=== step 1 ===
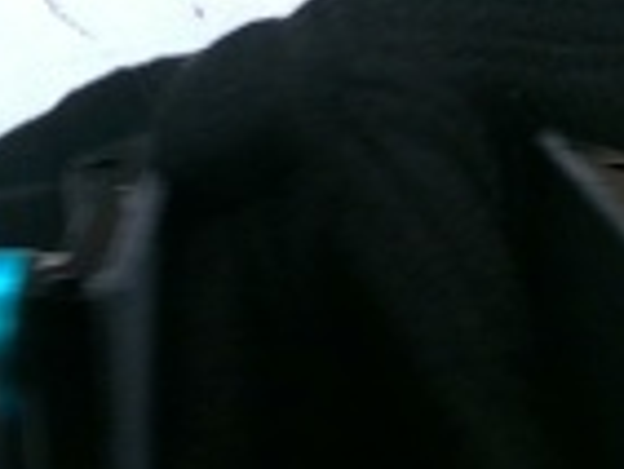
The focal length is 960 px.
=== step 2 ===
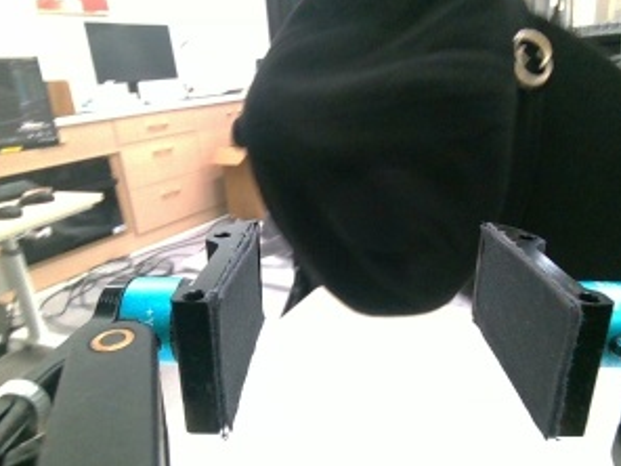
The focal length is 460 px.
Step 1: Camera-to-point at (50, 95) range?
25.1 centimeters
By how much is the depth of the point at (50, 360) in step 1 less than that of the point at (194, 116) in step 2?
295.4 centimeters
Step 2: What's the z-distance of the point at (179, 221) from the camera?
302.1 centimeters
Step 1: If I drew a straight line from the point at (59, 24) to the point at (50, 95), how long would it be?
3.3 centimeters
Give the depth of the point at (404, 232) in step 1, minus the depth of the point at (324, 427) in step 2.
-34.8 centimeters
